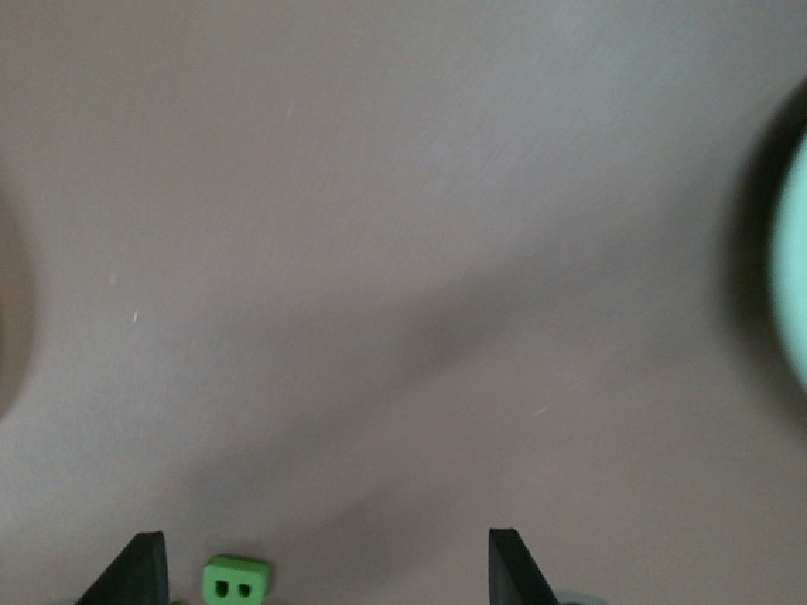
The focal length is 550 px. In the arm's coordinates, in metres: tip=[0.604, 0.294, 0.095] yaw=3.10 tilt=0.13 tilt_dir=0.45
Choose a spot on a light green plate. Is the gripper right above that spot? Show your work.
Light green plate: at (792, 236)
Spot straight below the gripper: (361, 433)
Error right in the picture ≈ 0.166 m
Error up in the picture ≈ 0.089 m
Picture right, in the arm's axes = (cos(yaw), sin(yaw)) = (cos(3.10), sin(3.10)) = (-0.999, 0.042)
Picture up, in the arm's axes = (-sin(yaw), cos(yaw)) = (-0.042, -0.999)
Move = error right × picture right + error up × picture up = 0.166 × (-0.999, 0.042) + 0.089 × (-0.042, -0.999) = (-0.170, -0.082) m
New position = tip + move = (0.604, 0.294) + (-0.170, -0.082) = (0.434, 0.212) m
Distance to move = √((-0.170)² + (-0.082)²) = 0.189 m
Lined up (within 0.02 m)? 0.189 ≥ 0.02, so no
